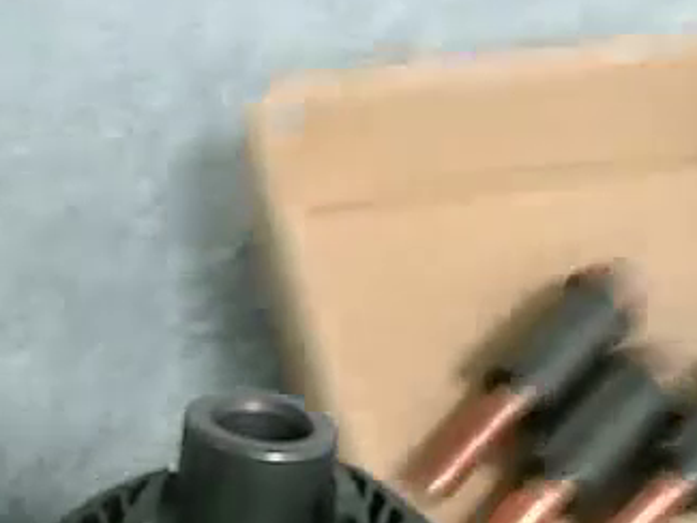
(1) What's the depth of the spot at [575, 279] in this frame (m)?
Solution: 0.225
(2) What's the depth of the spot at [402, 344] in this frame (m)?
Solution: 0.226
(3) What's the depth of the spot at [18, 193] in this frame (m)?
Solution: 0.250
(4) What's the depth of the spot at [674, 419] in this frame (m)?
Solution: 0.207
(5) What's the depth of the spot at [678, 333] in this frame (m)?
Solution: 0.235
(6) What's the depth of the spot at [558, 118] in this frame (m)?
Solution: 0.252
